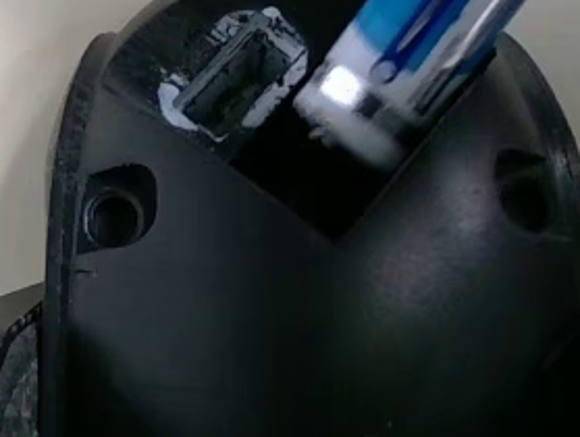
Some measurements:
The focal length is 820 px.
[request] Please compute the straight-line distance between the surface at [77, 165] and the surface at [491, 365]. In m, please. Number only.
[reply] 0.044
[request] Given 0.1 metres, is the surface at [472, 92] nearer the camera than that?
[reply] Yes.
[request] Any idea how far the surface at [472, 92] is from the surface at [57, 311] in m? Number only.
[reply] 0.046
[request] What distance separates the surface at [77, 165] from the camera in m? Number only.
[reply] 0.081
[request] Is the surface at [194, 288] out past 0.056 metres from the camera?
[reply] Yes.
[request] Find the distance between the surface at [491, 365] and the camera. In m, please. Number only.
[reply] 0.078
[request] Say whether the surface at [381, 236] is located less than 0.2 metres from the camera that shot this.
[reply] Yes.
